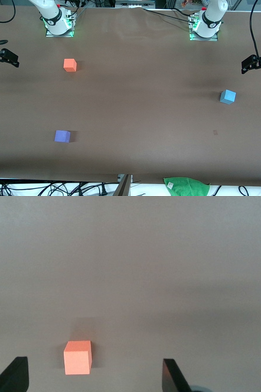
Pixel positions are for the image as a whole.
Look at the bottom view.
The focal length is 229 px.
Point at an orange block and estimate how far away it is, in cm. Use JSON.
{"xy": [78, 357], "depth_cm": 56.2}
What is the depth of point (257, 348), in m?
0.620
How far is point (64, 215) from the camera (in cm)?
54.9
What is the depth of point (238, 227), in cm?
55.4
